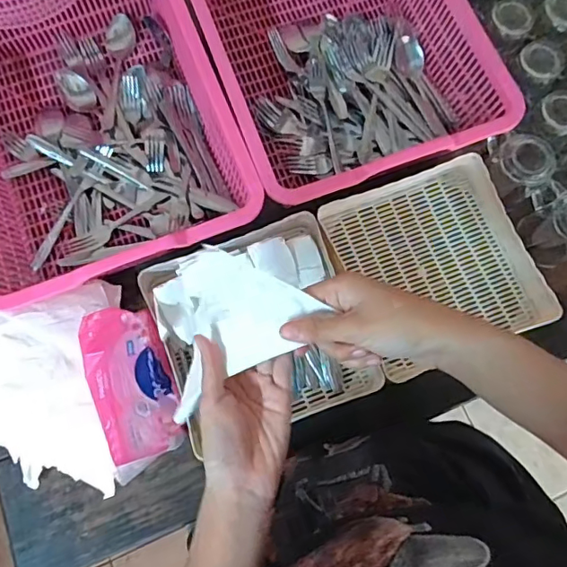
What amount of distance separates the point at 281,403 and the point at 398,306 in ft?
0.365

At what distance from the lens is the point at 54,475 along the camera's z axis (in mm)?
577

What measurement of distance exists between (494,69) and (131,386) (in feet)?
1.729

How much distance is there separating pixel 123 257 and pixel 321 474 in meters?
0.287

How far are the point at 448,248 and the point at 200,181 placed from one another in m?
0.317

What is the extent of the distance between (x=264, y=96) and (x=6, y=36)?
0.352m

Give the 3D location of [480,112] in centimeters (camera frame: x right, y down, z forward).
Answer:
(24.1, -21.0, 62.9)

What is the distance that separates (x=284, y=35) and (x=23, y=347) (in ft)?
1.684

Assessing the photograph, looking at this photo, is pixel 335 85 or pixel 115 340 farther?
pixel 335 85

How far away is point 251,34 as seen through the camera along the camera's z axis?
685 mm

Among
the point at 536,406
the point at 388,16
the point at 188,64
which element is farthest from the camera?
the point at 388,16

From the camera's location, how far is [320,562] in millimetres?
310

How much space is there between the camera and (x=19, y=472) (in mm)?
570

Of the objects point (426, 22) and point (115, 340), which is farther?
point (426, 22)

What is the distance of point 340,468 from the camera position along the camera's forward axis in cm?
44.8

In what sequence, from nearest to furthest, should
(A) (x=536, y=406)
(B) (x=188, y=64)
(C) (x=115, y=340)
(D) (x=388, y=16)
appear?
(A) (x=536, y=406) < (C) (x=115, y=340) < (B) (x=188, y=64) < (D) (x=388, y=16)

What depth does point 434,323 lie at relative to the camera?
33.6 centimetres

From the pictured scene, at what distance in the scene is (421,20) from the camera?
26.14 inches

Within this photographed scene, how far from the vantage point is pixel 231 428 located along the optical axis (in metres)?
0.362

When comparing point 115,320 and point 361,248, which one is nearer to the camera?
point 115,320

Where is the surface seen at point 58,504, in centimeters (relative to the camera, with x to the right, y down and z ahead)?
(-24.5, 23.9, 57.5)

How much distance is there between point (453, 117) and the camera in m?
0.664

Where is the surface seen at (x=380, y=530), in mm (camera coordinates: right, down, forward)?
(56, 141, 311)
